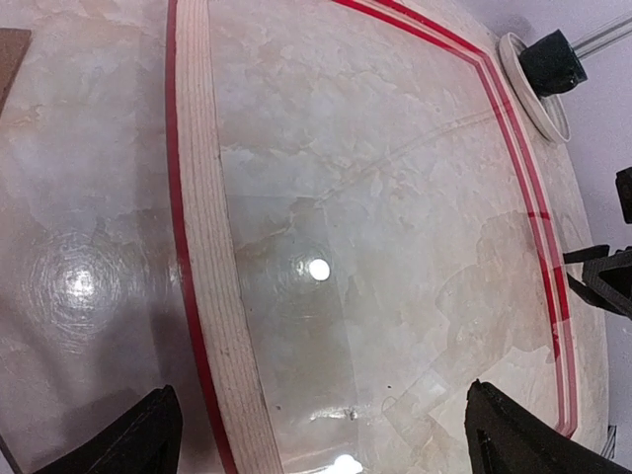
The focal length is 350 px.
the depth at the point at [226, 216]? 13.0 centimeters
Assess if the point at [276, 51] is at a larger distance from the camera than the point at [521, 42]. True or false? False
Say which is nearer to the lens: the point at [315, 191] or the point at [151, 264]. The point at [151, 264]
Of the point at [549, 59] and the point at [221, 29], is the latter farther from the camera? True or false? False
Could you work out the distance between the point at [151, 264] and the point at [521, 42]? 59.3 centimeters
